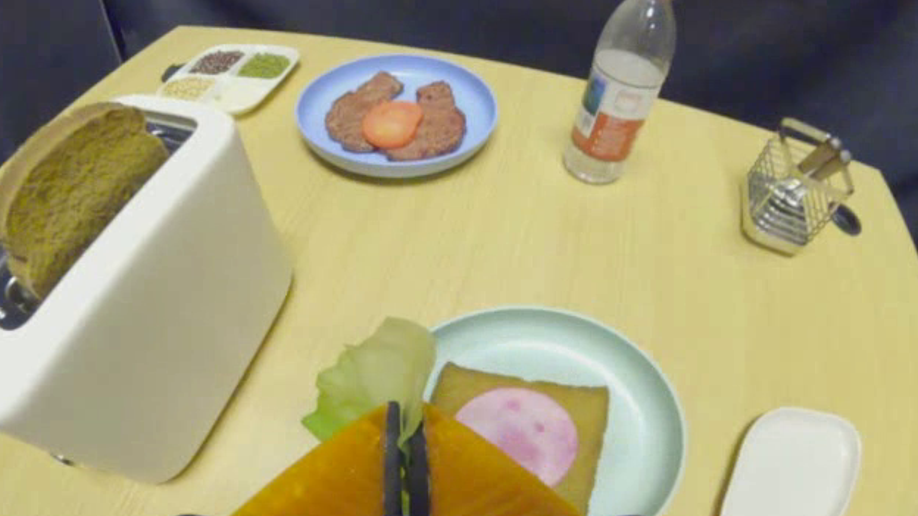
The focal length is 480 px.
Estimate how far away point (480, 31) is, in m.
0.677
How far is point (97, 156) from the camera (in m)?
0.163
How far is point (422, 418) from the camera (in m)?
0.129
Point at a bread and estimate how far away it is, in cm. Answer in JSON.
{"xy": [91, 155], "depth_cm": 16.0}
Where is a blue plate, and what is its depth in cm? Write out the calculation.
Location: (420, 69)
Edges: (296, 116), (496, 116)
Span in the image = 496 - 296 = 200 px
Real span ≈ 20.5 cm
Distance from the camera = focal length * real span / span in the image = 480 * 20.5 / 200 = 49.2 cm
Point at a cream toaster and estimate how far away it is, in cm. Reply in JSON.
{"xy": [91, 371], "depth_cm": 15.0}
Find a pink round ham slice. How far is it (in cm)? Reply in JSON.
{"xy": [524, 422], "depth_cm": 24.6}
